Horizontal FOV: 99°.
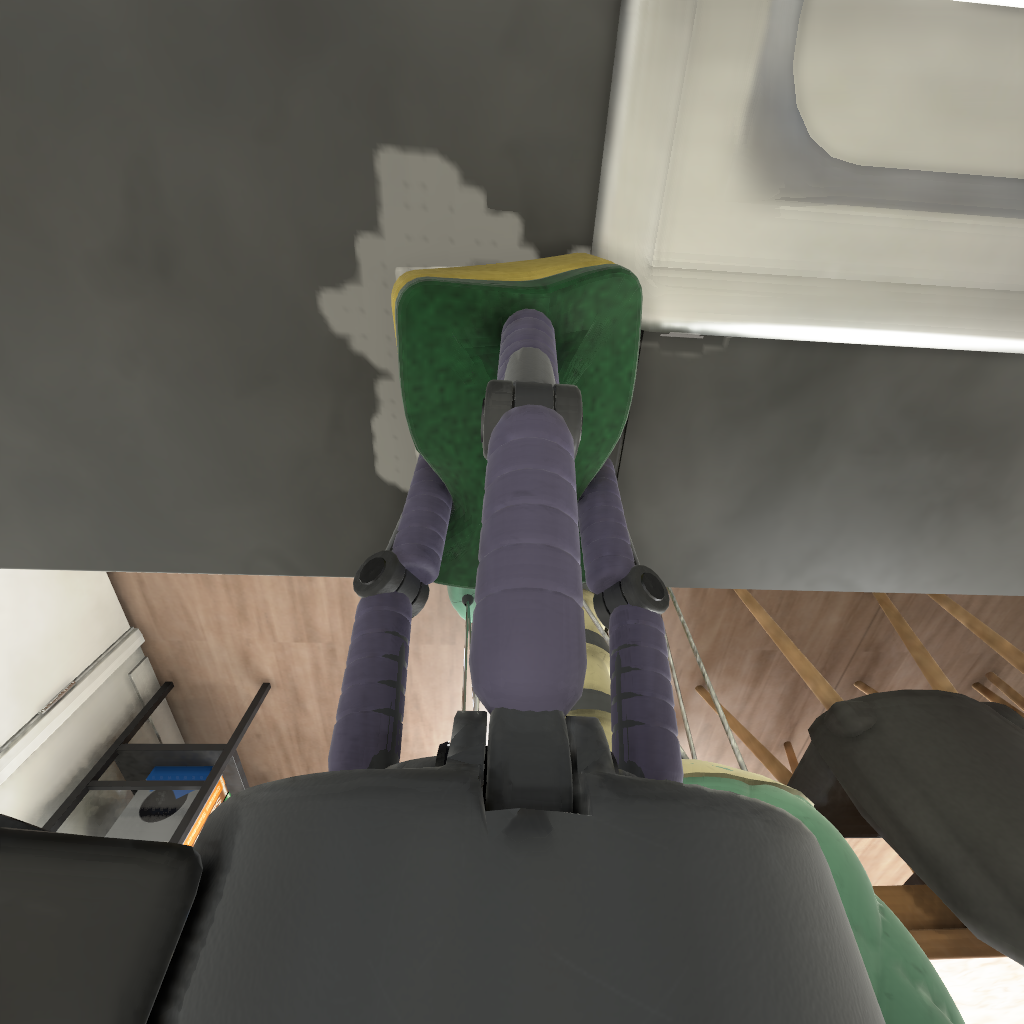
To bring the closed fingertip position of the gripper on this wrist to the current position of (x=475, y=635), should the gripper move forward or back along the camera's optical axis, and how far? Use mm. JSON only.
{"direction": "back", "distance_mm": 79}

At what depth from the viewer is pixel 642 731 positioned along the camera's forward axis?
88mm

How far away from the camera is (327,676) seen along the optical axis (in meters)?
1.384

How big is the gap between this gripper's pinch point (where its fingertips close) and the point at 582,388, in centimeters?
2.6

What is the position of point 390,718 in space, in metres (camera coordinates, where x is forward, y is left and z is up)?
(0.089, 0.025, -0.042)

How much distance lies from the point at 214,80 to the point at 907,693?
132.0cm

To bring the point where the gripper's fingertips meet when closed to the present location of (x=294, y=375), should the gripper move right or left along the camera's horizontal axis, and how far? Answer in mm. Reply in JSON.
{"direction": "left", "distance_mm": 73}

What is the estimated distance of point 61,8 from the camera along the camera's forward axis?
103 mm

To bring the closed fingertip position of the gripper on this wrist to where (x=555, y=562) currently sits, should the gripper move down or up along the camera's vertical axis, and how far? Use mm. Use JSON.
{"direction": "down", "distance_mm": 25}

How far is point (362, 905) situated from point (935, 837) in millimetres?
1100

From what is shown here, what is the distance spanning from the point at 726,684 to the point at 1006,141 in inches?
63.58

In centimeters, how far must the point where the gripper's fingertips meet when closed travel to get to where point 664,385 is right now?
5.8

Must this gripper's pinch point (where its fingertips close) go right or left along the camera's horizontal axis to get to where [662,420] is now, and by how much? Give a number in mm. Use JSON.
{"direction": "right", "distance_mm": 51}

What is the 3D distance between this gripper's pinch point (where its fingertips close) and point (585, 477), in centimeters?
2.1

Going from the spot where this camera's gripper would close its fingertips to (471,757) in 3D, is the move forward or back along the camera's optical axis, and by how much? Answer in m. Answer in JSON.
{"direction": "back", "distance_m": 0.088}

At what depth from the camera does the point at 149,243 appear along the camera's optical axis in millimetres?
124

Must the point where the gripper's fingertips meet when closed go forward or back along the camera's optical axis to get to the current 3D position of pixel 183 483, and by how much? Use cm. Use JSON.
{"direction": "forward", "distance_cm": 2.8}

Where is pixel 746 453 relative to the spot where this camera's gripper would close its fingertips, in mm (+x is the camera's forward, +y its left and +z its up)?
(30, -84, 3)

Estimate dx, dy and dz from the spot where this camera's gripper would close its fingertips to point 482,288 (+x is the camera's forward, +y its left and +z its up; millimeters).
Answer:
(-25, 9, 35)

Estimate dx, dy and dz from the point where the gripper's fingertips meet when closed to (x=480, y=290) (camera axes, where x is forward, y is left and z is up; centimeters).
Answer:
(-2.5, 1.0, 3.5)
